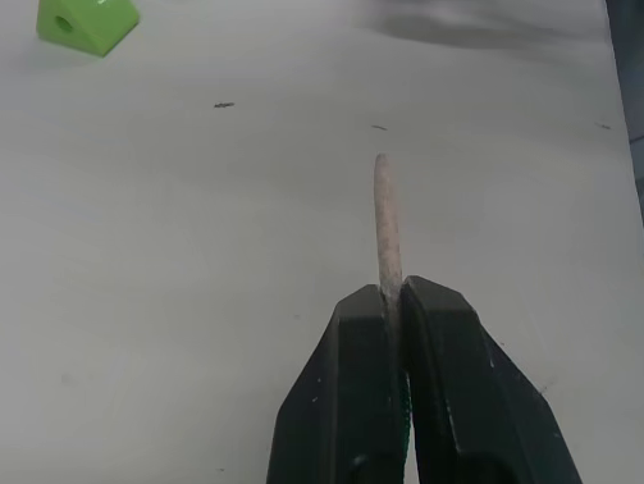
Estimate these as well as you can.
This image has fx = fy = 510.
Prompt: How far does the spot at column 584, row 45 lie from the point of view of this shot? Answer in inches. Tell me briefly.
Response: Maybe 9.5 inches.

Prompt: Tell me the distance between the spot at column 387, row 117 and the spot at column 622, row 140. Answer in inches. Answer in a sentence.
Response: My estimate is 3.8 inches.

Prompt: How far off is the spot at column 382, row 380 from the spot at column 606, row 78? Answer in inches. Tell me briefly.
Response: 8.7 inches

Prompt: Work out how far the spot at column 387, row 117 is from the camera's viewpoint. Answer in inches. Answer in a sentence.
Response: It's roughly 8.1 inches from the lens.

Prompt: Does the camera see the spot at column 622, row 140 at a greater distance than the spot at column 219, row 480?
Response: yes

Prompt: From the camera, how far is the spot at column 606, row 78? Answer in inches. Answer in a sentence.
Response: Its depth is about 8.8 inches.

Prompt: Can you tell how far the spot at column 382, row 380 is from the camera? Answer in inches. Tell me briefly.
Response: Somewhere near 2.6 inches.

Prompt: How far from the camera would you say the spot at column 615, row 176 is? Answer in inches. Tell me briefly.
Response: 7.5 inches from the camera.

